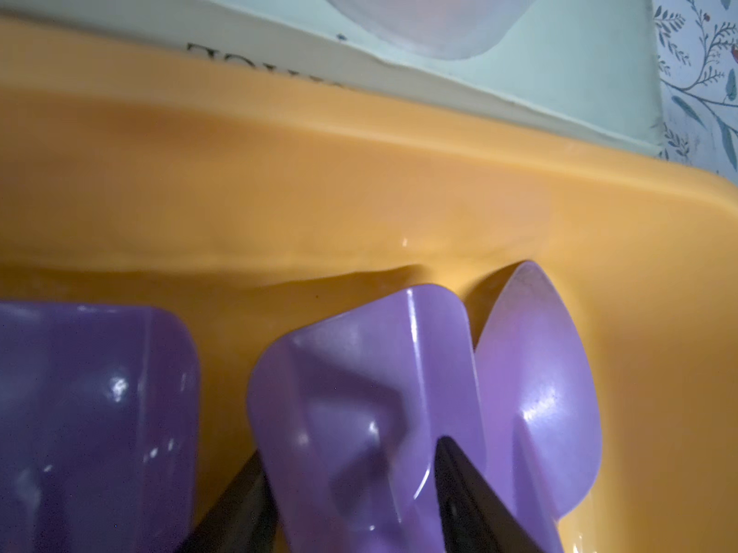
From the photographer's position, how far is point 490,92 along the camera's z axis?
104 millimetres

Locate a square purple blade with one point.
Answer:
(49, 407)

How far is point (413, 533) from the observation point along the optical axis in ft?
0.29

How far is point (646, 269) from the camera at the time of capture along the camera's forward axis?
0.11 m

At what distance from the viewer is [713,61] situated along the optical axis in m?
0.25

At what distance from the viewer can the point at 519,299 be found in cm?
12.4

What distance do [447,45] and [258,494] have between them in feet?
0.41

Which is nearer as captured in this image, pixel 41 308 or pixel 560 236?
pixel 41 308

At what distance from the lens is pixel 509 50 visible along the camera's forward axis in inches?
4.28

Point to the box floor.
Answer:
(345, 206)

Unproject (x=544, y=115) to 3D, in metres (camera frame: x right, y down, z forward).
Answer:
(0.061, -0.053, 0.112)

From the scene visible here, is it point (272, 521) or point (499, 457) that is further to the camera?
point (499, 457)

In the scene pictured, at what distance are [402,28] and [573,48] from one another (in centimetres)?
7.8

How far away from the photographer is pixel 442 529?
88 millimetres

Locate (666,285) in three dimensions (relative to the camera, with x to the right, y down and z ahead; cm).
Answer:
(10.0, 0.3, 10.8)

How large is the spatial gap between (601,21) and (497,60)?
6.2 cm

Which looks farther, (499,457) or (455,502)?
(499,457)

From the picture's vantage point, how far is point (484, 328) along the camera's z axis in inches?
4.66
